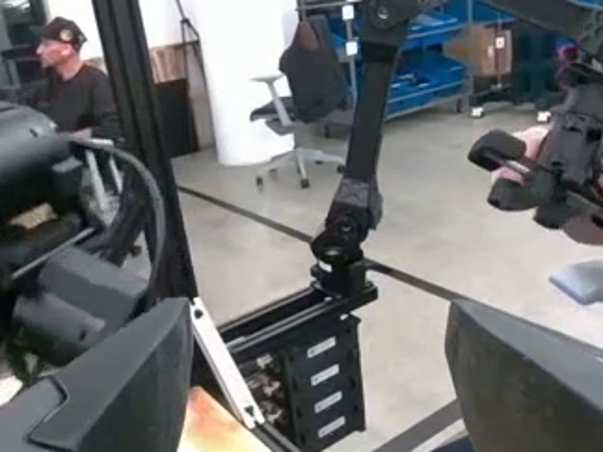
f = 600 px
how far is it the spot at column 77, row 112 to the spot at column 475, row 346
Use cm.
I get 280.8cm.
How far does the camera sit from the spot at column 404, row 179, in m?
Roughly 4.281m.
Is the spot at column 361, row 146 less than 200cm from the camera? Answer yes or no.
Yes
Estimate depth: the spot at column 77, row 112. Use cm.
I'd estimate 265.1cm.
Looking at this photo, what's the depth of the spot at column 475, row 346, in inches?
3.7in.
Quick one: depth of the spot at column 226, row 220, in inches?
Somewhere near 152.2in.
